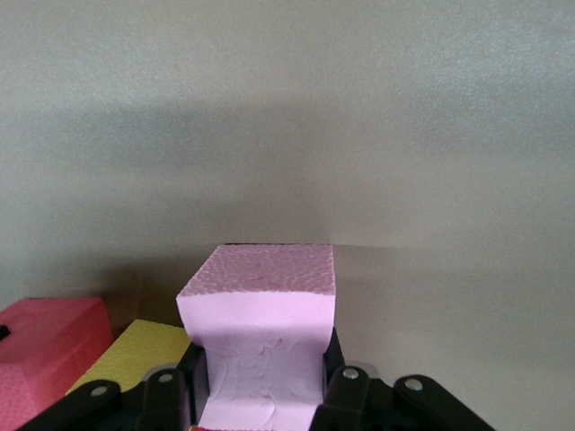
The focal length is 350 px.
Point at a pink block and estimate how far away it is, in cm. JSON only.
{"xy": [258, 304], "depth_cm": 12.3}
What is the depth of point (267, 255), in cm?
16.3
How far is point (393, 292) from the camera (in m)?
0.183
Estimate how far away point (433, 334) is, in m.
0.188
